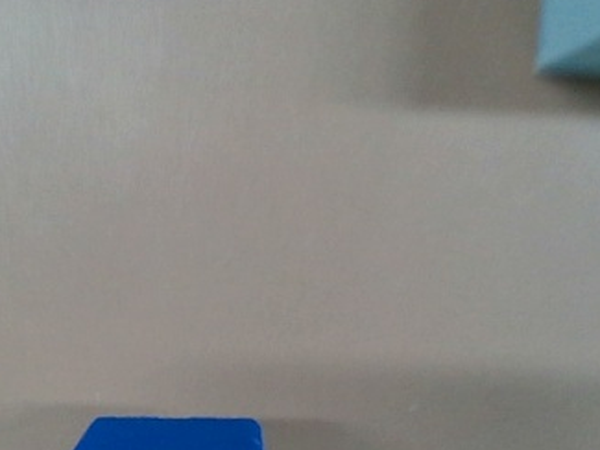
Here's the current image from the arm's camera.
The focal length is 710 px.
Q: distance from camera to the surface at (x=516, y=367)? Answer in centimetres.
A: 24.2
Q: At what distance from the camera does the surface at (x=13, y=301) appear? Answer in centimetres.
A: 22.5
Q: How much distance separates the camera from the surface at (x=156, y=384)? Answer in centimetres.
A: 23.0
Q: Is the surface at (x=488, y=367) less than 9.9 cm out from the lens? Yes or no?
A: No.
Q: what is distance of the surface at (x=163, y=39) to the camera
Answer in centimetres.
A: 23.0
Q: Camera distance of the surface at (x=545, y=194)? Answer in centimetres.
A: 24.2
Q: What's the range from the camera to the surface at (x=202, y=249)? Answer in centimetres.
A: 23.2
